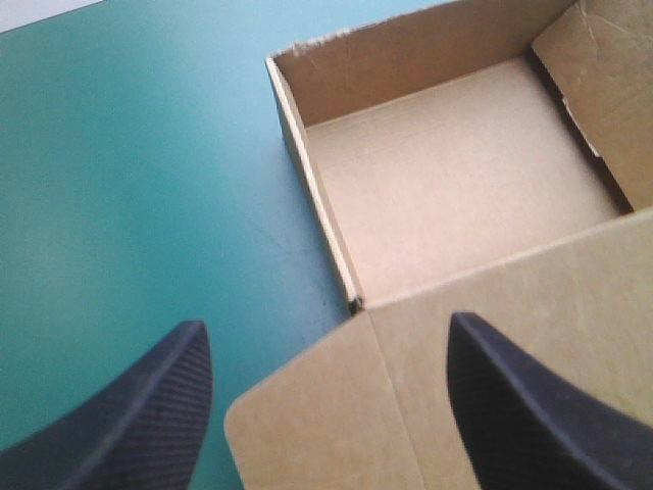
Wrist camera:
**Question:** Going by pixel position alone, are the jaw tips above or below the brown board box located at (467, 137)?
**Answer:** below

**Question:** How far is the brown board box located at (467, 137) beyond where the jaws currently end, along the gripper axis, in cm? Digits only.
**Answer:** 32.1

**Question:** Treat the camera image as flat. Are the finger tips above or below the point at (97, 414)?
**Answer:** above

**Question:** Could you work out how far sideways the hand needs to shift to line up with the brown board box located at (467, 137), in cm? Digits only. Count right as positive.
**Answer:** 12.3

